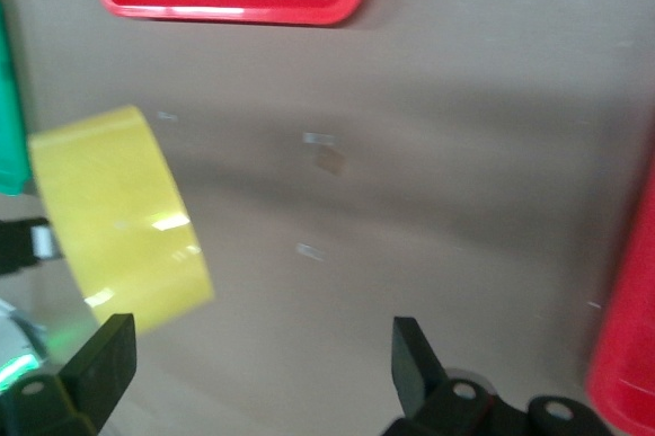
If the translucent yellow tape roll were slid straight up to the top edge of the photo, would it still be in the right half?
no
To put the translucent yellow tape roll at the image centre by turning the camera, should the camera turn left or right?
left
